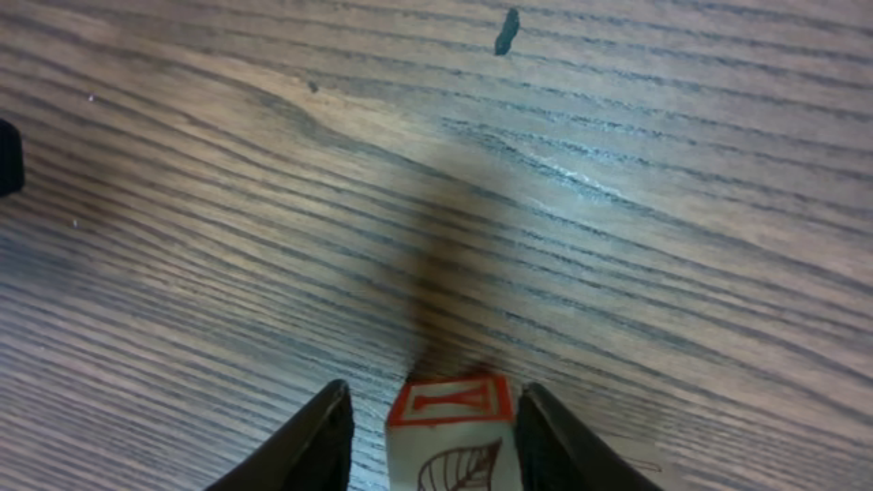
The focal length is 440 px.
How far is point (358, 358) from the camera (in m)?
0.129
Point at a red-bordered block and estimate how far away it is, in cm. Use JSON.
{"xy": [456, 400], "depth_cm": 10.6}
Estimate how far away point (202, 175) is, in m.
0.131
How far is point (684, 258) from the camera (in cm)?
12.1
